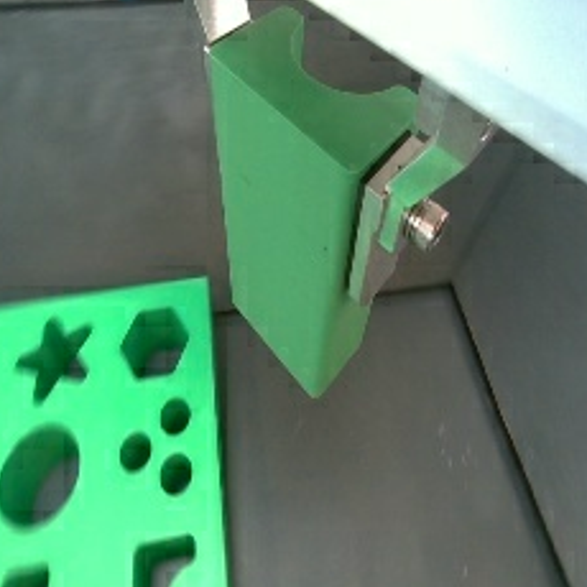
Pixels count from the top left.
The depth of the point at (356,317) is 6.4 inches.
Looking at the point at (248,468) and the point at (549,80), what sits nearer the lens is the point at (549,80).
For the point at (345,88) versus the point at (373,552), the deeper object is the point at (345,88).
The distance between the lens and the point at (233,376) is 14.1 inches.
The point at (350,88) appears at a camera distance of 14.3 inches.
